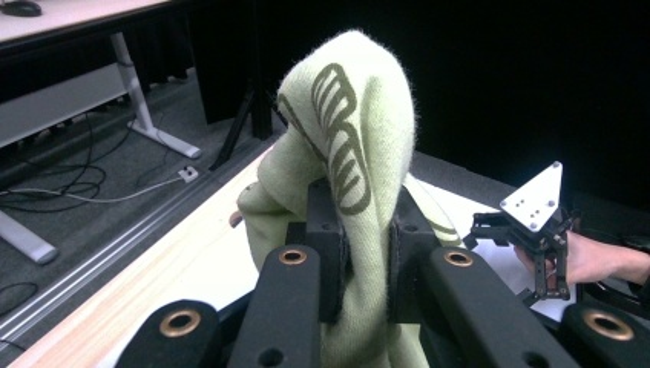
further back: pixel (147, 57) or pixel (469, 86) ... pixel (147, 57)
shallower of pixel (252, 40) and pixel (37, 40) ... pixel (37, 40)
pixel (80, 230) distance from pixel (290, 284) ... 1577 millimeters
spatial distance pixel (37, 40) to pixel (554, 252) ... 1197 millimeters
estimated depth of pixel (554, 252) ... 384 millimeters
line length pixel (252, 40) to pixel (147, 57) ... 972 millimeters
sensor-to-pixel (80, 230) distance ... 1304 millimeters
